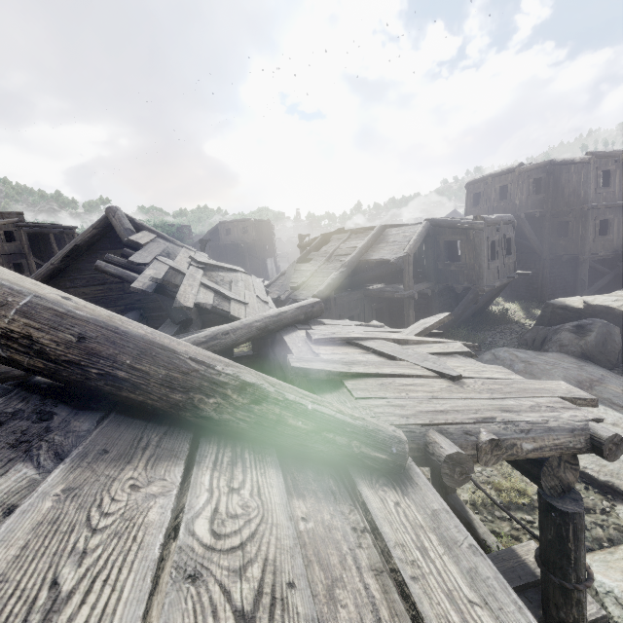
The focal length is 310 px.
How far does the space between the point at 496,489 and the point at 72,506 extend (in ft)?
24.1

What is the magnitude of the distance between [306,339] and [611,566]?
223 inches

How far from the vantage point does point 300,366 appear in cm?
355

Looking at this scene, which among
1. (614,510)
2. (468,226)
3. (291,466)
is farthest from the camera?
(468,226)

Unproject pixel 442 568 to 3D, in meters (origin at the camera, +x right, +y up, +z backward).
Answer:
(0.61, -1.19, -1.44)

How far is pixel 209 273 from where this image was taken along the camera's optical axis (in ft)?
29.7

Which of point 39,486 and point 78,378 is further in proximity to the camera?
point 78,378

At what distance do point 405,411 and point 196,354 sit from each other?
2.10m

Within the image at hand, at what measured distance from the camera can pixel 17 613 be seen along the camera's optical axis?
0.68 meters

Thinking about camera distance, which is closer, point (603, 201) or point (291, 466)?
point (291, 466)

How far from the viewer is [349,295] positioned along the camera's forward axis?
1464 centimetres

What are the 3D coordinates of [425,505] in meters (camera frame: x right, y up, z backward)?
(0.68, -1.15, -1.85)

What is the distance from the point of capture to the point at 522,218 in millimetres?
19562

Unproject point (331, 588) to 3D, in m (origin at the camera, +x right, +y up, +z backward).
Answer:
(0.07, -1.03, -1.16)

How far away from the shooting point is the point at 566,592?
3.42 metres

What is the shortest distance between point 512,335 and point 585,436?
13.9 meters

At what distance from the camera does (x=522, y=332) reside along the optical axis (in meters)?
15.4

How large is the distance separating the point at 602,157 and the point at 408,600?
24.9 m

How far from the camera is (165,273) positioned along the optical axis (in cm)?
740

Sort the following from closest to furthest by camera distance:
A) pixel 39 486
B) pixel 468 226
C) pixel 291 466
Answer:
pixel 39 486, pixel 291 466, pixel 468 226

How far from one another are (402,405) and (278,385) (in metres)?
1.67

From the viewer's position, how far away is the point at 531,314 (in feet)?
58.0

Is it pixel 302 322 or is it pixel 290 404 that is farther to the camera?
pixel 302 322
